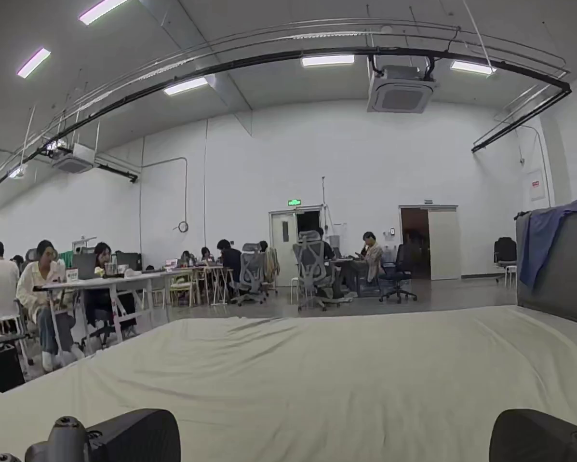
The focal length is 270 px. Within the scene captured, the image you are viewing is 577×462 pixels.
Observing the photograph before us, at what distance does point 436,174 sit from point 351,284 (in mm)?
4199

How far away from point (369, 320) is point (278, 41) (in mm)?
5711

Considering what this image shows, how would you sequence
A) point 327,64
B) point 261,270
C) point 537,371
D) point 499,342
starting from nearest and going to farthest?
point 537,371
point 499,342
point 261,270
point 327,64

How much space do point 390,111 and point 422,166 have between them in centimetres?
315.6

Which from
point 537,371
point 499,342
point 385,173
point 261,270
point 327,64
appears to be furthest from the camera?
point 385,173

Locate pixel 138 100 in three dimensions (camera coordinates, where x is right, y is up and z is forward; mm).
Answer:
(-4184, 3680, 6488)

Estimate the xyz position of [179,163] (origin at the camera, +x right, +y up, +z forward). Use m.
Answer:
(-3.475, 2.186, 8.263)

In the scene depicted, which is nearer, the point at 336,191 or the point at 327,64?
the point at 327,64

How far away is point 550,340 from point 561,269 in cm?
42.7

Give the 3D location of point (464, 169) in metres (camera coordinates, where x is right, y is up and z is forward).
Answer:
(4.837, 1.914, 6.598)

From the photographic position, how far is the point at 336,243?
702.0 cm

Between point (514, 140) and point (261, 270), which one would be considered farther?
point (514, 140)

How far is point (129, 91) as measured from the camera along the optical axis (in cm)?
566.0

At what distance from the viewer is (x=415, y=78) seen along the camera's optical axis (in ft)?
11.252

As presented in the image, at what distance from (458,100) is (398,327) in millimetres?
8263

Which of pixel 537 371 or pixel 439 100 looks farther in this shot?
pixel 439 100

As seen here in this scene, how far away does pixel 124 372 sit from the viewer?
0.691m

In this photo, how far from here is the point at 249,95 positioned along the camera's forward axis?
7167 mm

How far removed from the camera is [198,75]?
12.774ft

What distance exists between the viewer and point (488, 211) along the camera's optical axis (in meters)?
6.368

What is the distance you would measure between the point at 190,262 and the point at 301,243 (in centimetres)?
329.1

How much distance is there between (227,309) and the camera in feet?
14.944

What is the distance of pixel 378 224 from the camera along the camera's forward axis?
22.880 feet
